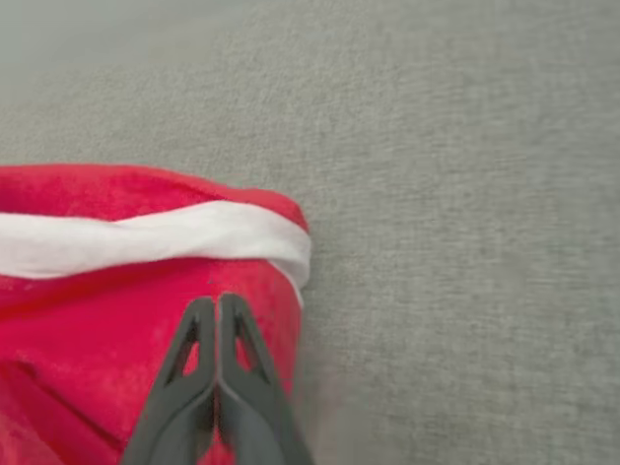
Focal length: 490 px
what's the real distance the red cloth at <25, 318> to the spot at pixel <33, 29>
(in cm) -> About 65.0 centimetres
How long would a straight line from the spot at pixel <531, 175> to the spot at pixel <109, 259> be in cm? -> About 12.8 centimetres
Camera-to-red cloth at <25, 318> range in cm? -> About 13.0 centimetres
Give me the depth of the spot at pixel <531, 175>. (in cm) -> About 16.3 centimetres
